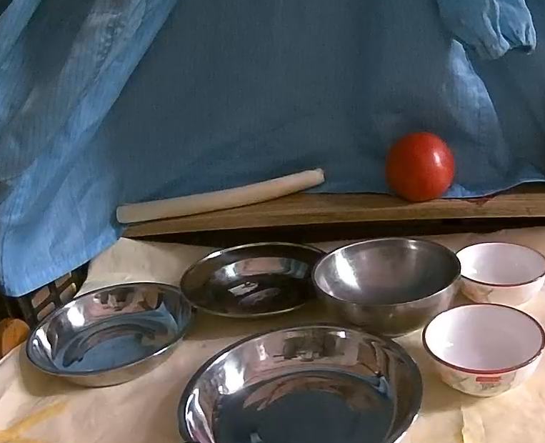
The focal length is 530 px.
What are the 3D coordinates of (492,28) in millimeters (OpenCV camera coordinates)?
(173, -169, 396)

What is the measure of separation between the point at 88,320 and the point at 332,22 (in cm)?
38.9

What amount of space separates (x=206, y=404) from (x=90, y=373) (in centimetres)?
11.3

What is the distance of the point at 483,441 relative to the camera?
294 millimetres

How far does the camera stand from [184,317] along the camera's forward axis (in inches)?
18.03

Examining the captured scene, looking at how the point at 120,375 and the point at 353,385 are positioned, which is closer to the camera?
the point at 353,385

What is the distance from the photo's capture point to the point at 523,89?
52.5 cm

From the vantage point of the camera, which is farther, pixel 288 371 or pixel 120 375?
pixel 120 375

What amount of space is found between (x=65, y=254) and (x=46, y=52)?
0.215m

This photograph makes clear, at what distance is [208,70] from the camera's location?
573 mm

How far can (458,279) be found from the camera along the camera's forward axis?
0.399 metres

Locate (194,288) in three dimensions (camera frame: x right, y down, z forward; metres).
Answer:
(-0.080, 0.066, 0.533)

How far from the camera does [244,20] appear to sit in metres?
0.556

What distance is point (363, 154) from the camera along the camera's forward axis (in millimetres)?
584

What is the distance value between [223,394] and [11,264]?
10.52 inches

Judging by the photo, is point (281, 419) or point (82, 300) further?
point (82, 300)

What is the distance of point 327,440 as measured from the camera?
311mm

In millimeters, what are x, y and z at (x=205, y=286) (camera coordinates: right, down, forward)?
(-70, 65, 541)

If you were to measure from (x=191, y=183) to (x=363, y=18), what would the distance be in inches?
10.39

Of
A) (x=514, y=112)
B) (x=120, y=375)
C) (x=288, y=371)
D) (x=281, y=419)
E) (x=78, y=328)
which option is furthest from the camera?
(x=514, y=112)

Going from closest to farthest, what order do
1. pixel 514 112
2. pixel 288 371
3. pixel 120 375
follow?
pixel 288 371 < pixel 120 375 < pixel 514 112

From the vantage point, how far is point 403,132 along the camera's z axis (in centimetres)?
55.6

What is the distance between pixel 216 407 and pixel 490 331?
0.696 ft
